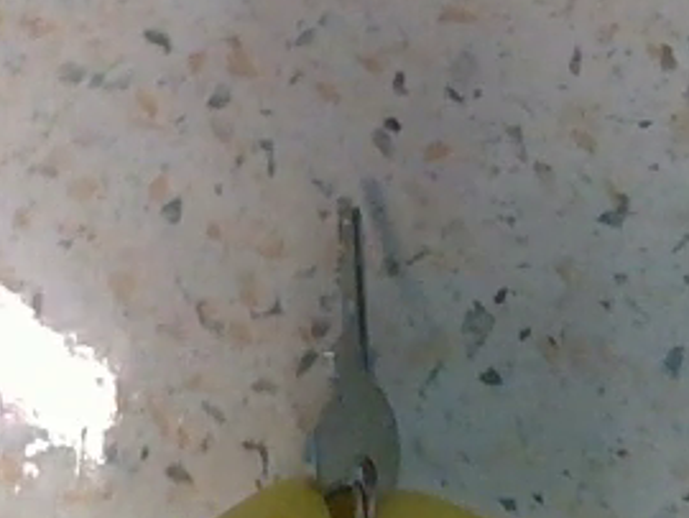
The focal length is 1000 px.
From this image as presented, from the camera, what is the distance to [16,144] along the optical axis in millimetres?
100

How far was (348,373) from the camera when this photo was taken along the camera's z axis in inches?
4.12

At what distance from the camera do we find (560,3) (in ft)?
0.313

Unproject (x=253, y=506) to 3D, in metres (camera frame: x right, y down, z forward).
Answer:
(-0.008, 0.021, 0.089)

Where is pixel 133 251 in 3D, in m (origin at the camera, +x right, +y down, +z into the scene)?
(-0.021, -0.001, 0.102)

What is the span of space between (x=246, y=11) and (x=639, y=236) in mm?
45

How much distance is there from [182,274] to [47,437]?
0.023m

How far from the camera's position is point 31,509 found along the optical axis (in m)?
0.110

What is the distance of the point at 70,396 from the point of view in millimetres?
107

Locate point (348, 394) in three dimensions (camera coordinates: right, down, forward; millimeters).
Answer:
(0, 14, 104)

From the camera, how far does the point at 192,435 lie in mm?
108

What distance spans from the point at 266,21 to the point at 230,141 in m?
0.012

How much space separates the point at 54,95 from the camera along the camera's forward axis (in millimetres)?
98

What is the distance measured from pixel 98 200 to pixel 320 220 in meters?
0.023

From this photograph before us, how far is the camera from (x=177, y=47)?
0.097 meters

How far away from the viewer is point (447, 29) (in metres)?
0.096

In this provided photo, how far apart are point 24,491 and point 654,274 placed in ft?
0.231
